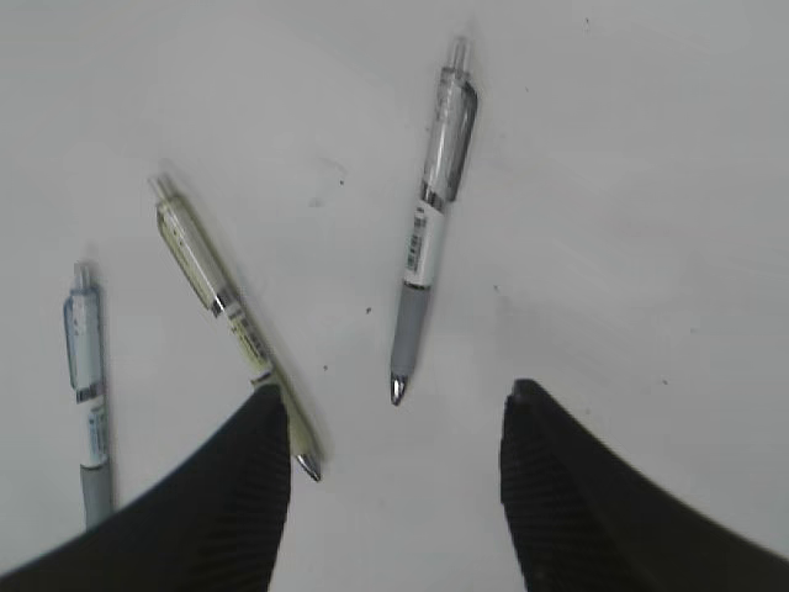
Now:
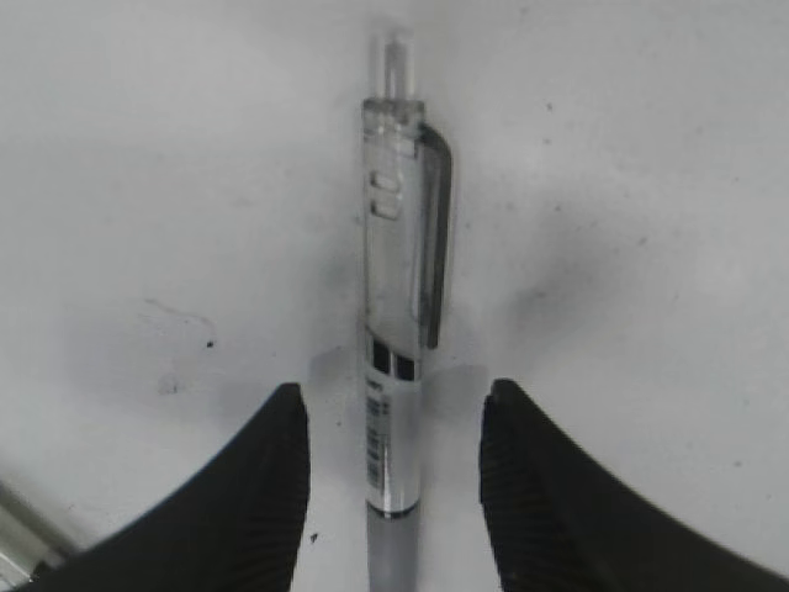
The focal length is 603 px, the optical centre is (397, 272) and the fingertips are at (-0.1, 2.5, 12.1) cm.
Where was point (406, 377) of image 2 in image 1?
[438, 209]
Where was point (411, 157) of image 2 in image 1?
[459, 96]
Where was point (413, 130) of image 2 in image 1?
[462, 83]
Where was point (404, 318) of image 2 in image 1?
[442, 178]
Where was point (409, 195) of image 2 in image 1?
[455, 113]
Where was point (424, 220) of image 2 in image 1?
[460, 130]
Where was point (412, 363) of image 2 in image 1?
[442, 202]
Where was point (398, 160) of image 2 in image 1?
[454, 96]
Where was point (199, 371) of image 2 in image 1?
[332, 196]
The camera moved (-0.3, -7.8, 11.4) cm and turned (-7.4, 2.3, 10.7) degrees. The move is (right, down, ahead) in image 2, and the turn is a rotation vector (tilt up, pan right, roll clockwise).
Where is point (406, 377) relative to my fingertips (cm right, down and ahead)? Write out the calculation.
In image 1: (438, 209)
Lens distortion: small
Without the rotation = (438, 209) rotated by (7.4, -2.3, -10.7) degrees = (394, 125)
Parallax in y = 125 - 377 = -252 px
Pixels from centre = 125 - 272 = -147 px
Depth = (focal length * move down - pixels from centre * move ahead) / parallax = (603 * (-7.8) - (-147) * 11.4) / (-252) = (-4703.4 - (-1675.8)) / (-252) = -3027.6 / (-252) = 12.0 cm
Right of the camera = (x - centre x) * depth / focal length = (406 - 397) * 12.0 / 603 = 0.2 cm
Down from the camera = (y - centre y) * depth / focal length = (377 - 272) * 12.0 / 603 = 2.1 cm
Offset = (right, down, depth) - fingertips = (0.2, 2.1, 12.0) - (-0.1, 2.5, 12.1) = (0.3, -0.4, -0.1) cm
If I closed now, would that point be between the fingertips? yes
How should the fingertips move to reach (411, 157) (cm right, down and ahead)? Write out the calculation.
In image 1: (459, 96)
Lens distortion: small
Without the rotation = (459, 96) rotated by (7.4, -2.3, -10.7) degrees = (394, 2)
Parallax in y = 2 - 157 = -155 px
Pixels from centre = 2 - 272 = -270 px
Depth = (focal length * move down - pixels from centre * move ahead) / parallax = (603 * (-7.8) - (-270) * 11.4) / (-155) = (-4703.4 - (-3078)) / (-155) = -1625.4 / (-155) = 10.5 cm
Right of the camera = (x - centre x) * depth / focal length = (411 - 397) * 10.5 / 603 = 0.2 cm
Down from the camera = (y - centre y) * depth / focal length = (157 - 272) * 10.5 / 603 = -2.0 cm
Offset = (right, down, depth) - fingertips = (0.2, -2.0, 10.5) - (-0.1, 2.5, 12.1) = (0.3, -4.5, -1.6) cm
If I closed now, would that point be between the fingertips? no
